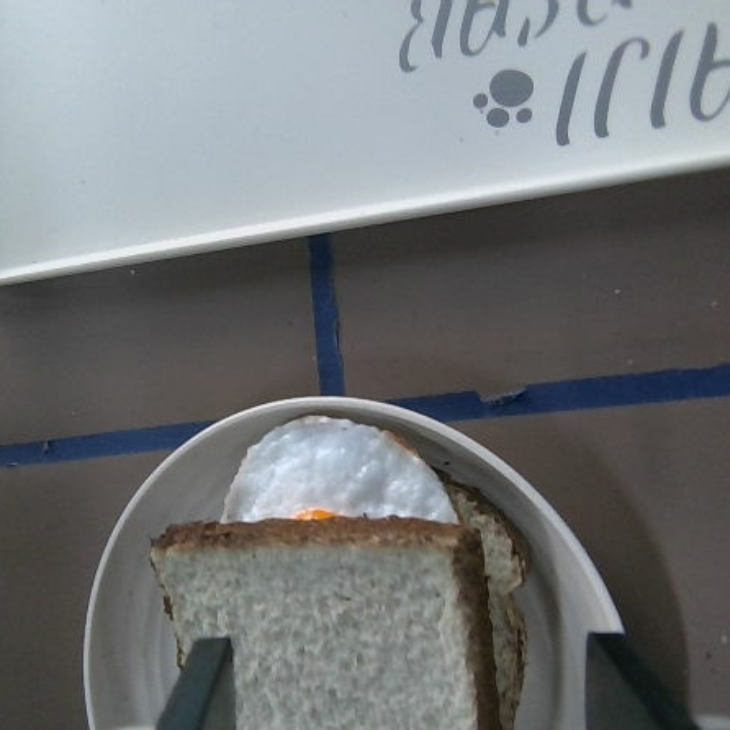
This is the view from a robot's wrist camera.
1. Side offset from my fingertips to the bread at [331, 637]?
Left: 1.8cm
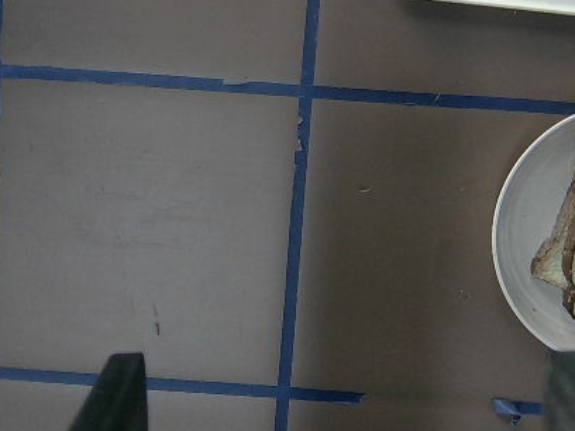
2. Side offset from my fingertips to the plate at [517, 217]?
Right: 16.4cm
